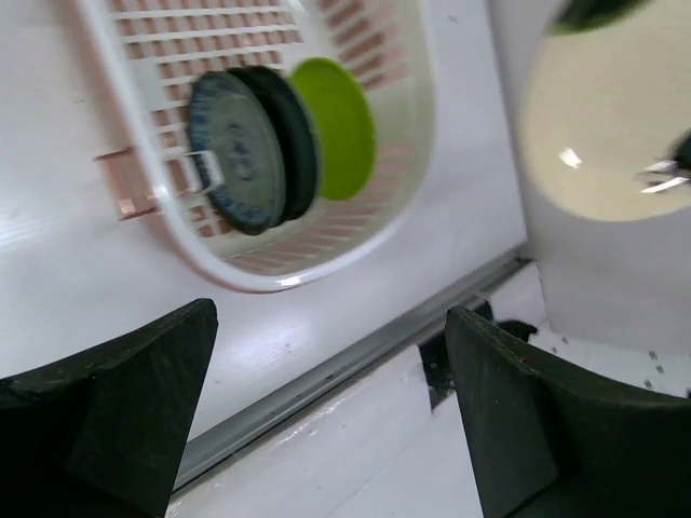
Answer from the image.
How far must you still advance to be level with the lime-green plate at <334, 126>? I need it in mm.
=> 320mm
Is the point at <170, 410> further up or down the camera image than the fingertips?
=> down
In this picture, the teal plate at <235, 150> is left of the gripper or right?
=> left
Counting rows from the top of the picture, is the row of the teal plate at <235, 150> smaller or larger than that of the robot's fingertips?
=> smaller
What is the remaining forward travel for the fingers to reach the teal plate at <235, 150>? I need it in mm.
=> 245mm
